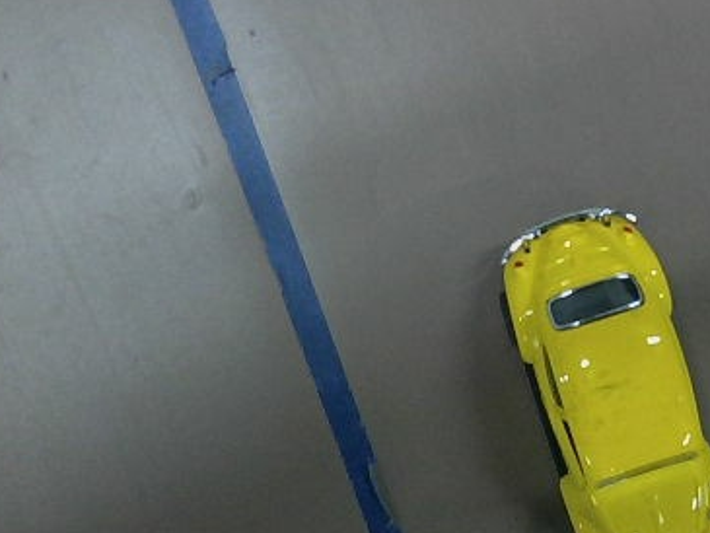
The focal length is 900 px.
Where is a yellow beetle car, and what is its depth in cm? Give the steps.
Position in the image: (584, 302)
Edge pixels: (543, 412), (686, 366)
Size in pixels = √((686 - 543)² + (412 - 366)²) = 150 px
True size ≈ 4.1 cm
Distance from the camera = focal length · true size / size in pixels = 900 · 4.1 / 150 = 24.6 cm
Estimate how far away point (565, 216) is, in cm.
26.2
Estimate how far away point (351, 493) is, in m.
0.28
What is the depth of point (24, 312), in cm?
26.4
